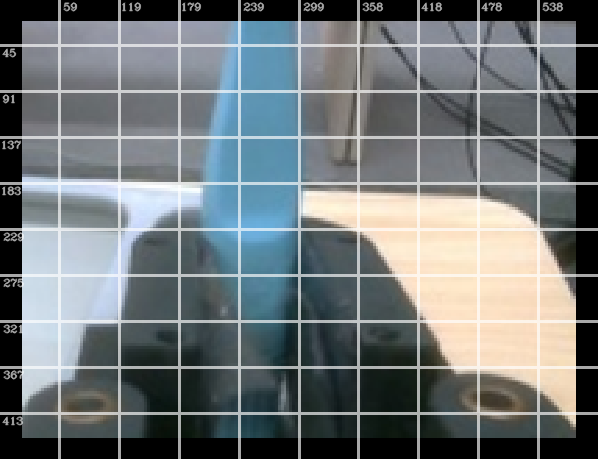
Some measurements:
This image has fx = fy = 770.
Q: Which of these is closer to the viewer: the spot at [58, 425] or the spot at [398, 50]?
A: the spot at [58, 425]
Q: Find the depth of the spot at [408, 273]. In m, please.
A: ~0.33 m
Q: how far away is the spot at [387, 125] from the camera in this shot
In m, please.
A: ~1.87 m
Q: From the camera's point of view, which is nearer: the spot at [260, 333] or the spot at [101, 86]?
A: the spot at [260, 333]
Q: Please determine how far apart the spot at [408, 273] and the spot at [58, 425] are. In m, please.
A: ~0.28 m
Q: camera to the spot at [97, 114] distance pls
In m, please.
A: ~1.77 m
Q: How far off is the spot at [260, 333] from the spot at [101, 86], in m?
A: ~1.91 m
